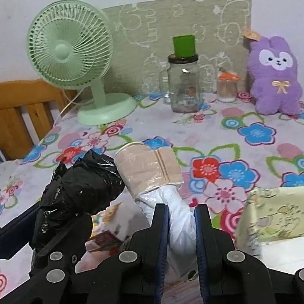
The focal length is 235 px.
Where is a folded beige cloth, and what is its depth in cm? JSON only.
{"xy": [145, 168], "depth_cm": 13.8}
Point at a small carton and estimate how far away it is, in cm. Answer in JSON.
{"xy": [102, 240], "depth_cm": 26.1}
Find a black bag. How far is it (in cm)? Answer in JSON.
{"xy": [83, 192], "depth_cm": 13.2}
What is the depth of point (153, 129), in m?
0.529
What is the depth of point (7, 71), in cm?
68.5
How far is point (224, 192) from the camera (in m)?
0.354
